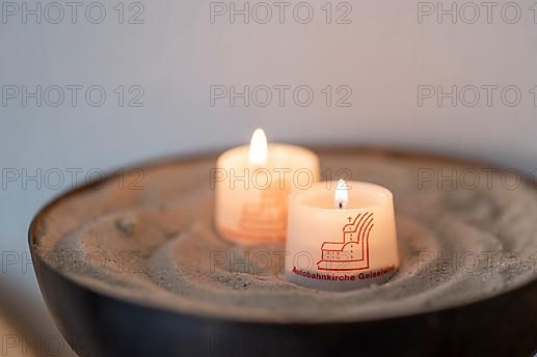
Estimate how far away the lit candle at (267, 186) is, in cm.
74.6
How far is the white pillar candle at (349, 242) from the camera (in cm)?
69.1
